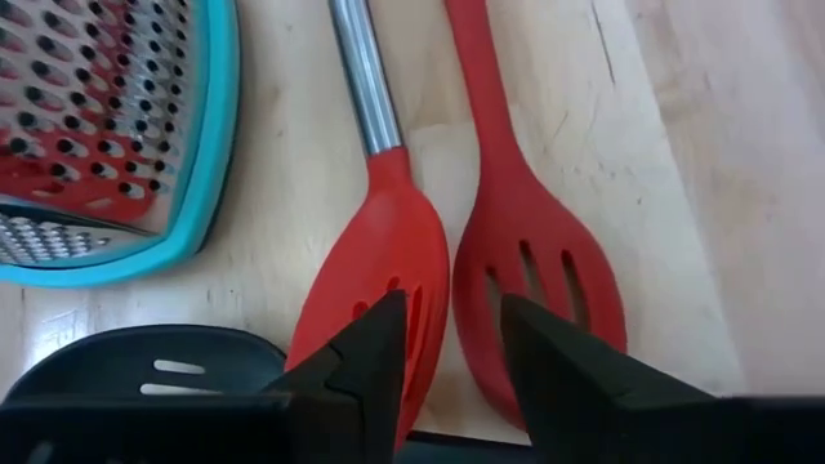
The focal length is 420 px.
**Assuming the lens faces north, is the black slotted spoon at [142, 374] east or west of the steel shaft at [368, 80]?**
West

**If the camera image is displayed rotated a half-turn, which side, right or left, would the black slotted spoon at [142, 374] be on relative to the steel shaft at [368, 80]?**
Right

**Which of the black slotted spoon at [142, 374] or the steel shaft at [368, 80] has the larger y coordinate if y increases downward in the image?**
The black slotted spoon

